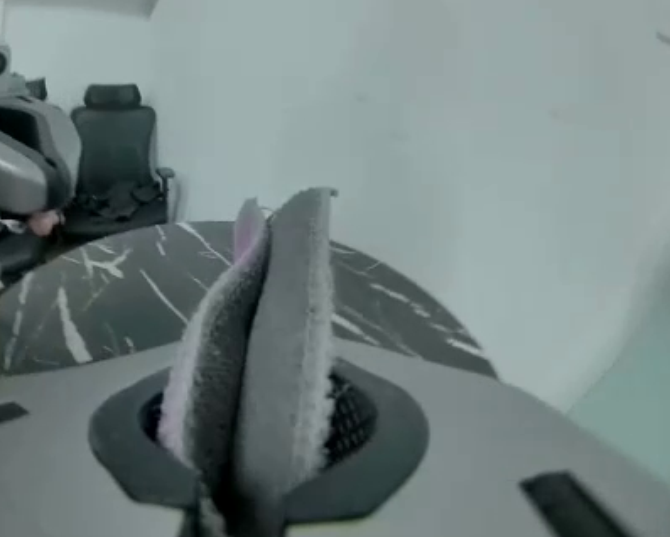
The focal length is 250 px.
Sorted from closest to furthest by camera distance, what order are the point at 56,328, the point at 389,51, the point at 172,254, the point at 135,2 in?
the point at 56,328 < the point at 172,254 < the point at 389,51 < the point at 135,2

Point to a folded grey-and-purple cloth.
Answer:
(264,303)

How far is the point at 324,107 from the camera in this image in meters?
0.695

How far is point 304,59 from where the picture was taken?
0.652 metres

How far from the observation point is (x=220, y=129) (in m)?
0.916

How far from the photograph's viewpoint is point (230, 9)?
0.651 metres

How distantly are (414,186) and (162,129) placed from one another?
141.8cm

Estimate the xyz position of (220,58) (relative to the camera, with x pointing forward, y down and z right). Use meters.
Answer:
(0.775, -0.896, -0.450)

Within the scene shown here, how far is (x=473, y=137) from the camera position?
0.568 metres

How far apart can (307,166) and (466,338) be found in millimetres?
649

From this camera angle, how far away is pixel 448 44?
1.601 feet

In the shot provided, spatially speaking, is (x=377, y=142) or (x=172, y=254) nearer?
(x=172, y=254)

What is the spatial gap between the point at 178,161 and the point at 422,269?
1.287 metres

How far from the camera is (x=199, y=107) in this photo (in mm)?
926

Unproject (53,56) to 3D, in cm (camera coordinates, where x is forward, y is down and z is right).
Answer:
(54.3, -117.2, -157.6)

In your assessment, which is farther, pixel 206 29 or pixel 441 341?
pixel 206 29

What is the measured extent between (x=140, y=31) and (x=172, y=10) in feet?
1.166

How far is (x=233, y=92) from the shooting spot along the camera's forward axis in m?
0.815
